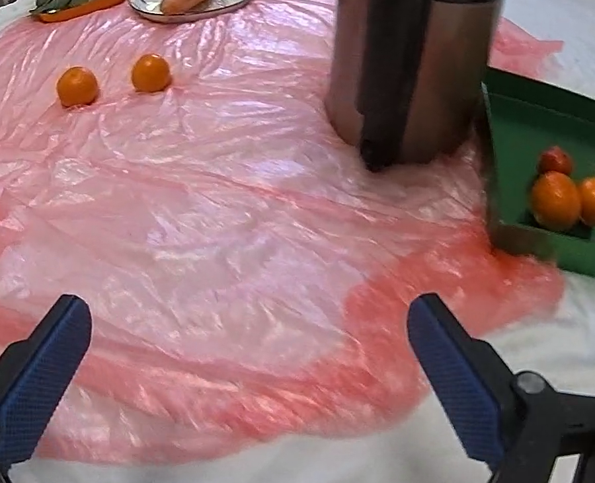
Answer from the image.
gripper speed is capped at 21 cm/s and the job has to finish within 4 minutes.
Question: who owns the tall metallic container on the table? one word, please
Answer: unknown

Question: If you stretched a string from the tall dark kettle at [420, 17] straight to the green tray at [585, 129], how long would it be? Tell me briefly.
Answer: Around 30.8 centimetres, point to point.

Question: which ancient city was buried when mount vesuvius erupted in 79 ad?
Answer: pompeii was buried by that eruption, along with nearby herculaneum.

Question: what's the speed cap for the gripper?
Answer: 21 cm/s

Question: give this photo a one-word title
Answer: tabletop

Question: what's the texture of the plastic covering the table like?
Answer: it's thin, shiny and full of wrinkles.

